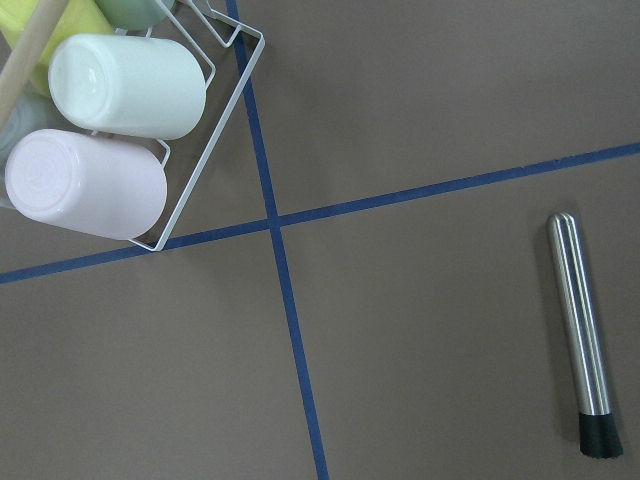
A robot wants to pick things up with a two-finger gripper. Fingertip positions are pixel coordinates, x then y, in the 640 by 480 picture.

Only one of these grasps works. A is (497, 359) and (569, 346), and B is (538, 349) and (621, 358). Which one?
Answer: B

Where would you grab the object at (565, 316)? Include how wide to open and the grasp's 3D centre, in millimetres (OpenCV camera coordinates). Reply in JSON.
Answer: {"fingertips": [[550, 333], [602, 327]], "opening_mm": 46, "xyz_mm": [226, 77, 410]}

